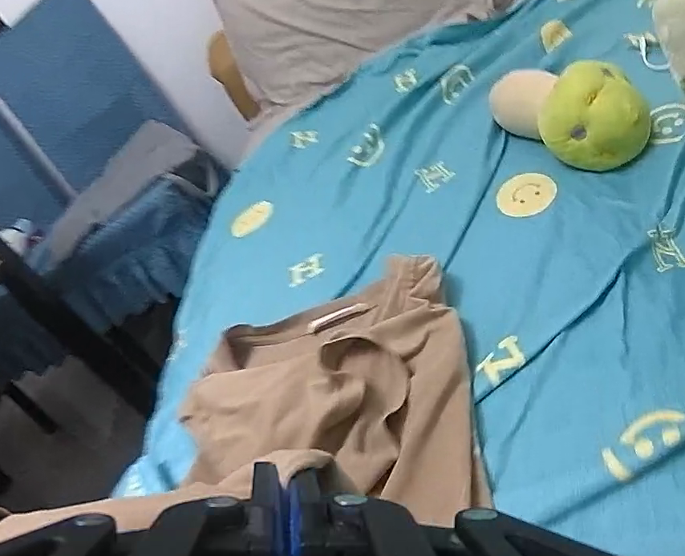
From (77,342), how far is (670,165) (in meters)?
0.973

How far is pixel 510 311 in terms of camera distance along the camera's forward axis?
0.482m

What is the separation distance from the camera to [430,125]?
0.788 m

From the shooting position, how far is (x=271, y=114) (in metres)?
1.186

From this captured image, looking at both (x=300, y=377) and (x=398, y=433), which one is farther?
(x=300, y=377)

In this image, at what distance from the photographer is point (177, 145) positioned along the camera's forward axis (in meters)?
1.295

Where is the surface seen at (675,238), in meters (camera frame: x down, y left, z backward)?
(-0.041, -0.300, -0.479)

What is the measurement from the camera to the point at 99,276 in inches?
48.29

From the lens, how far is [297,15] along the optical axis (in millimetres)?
1083

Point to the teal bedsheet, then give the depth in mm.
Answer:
(627, 285), 448 mm

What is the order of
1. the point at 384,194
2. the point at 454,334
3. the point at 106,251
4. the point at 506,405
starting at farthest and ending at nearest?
1. the point at 106,251
2. the point at 384,194
3. the point at 454,334
4. the point at 506,405

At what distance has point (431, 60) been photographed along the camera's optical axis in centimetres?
92.9

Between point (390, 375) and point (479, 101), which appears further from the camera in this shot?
point (479, 101)

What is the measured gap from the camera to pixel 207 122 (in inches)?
57.75

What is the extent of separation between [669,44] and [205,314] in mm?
605

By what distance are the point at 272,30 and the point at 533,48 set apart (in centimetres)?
52.4

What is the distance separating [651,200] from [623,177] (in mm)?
52

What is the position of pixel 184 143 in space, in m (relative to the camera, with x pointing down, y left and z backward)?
(-0.307, 0.349, -1.294)
